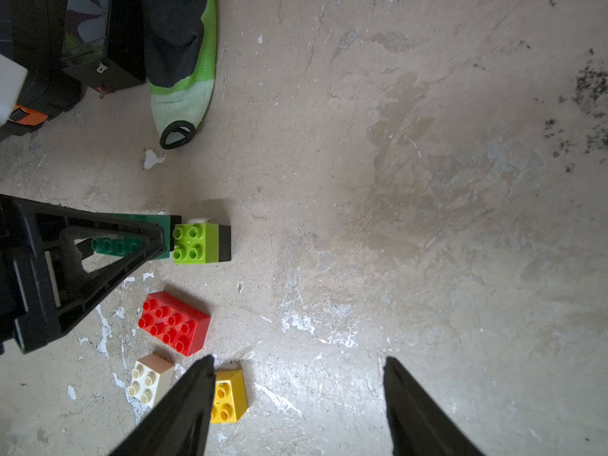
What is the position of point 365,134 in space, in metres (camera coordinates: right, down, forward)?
(0.050, -0.072, 0.214)

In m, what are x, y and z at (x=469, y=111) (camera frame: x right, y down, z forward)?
(0.121, -0.080, 0.195)

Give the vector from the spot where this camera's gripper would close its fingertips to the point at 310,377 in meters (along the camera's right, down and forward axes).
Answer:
(0.008, 0.066, 0.119)

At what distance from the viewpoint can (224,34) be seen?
25.9cm

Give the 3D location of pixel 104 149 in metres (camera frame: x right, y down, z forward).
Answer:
(-0.242, -0.089, 0.299)

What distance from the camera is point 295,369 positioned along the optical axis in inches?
8.59

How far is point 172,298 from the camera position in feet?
0.835

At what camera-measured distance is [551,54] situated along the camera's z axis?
0.183 meters

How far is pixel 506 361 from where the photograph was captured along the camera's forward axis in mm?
179

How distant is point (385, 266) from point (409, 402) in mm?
133

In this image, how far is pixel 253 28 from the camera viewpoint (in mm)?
251

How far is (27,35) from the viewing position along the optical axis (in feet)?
0.864

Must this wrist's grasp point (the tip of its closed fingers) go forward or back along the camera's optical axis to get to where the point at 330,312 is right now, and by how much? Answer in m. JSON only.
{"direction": "forward", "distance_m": 0.118}

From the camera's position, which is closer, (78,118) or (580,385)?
(580,385)

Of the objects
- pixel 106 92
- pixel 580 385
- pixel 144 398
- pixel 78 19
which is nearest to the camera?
pixel 580 385

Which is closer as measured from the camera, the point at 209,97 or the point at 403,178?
the point at 403,178

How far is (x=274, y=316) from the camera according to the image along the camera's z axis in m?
0.226

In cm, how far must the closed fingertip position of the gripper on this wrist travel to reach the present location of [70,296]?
13.3

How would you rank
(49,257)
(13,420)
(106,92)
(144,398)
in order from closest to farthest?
(49,257), (144,398), (106,92), (13,420)

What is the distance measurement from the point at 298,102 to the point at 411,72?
9.4 cm

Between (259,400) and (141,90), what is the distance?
1.087ft

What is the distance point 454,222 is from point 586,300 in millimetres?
86

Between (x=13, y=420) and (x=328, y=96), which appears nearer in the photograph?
(x=328, y=96)

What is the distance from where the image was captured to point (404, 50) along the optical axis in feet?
0.689

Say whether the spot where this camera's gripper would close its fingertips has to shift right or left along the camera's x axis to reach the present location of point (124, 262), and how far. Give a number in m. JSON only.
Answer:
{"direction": "left", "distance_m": 0.113}

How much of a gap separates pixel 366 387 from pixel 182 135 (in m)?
0.273

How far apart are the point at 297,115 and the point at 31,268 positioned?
203 mm
